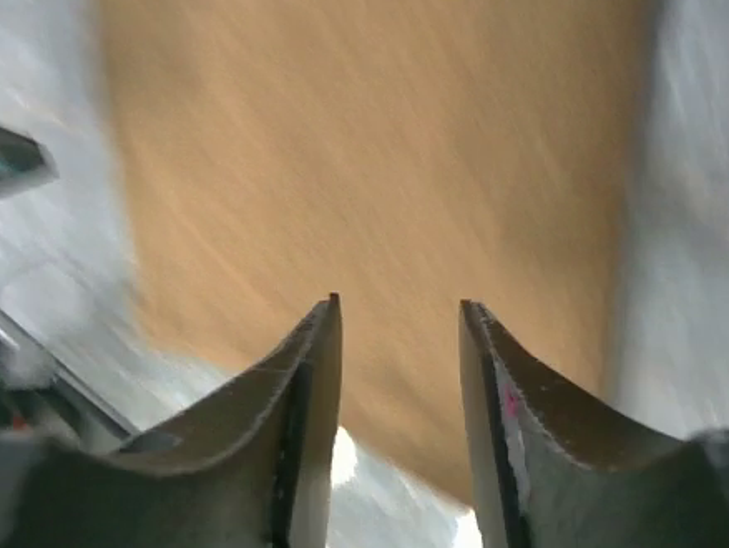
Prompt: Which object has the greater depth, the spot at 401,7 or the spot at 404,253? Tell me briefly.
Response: The spot at 404,253 is further away.

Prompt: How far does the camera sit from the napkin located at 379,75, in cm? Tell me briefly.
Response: 20.4 cm.

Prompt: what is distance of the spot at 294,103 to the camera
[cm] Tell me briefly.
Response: About 23.2 cm from the camera.

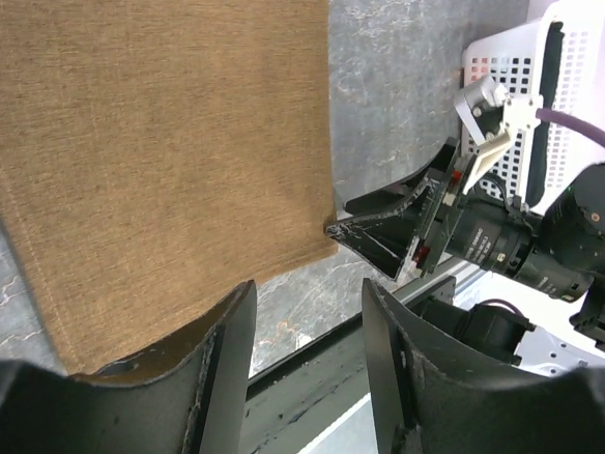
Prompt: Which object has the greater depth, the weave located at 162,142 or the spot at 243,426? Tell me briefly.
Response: The spot at 243,426 is further away.

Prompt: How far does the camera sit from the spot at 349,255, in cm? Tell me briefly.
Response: 44.4 cm.

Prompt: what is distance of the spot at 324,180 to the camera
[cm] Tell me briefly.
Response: About 38.2 cm from the camera.

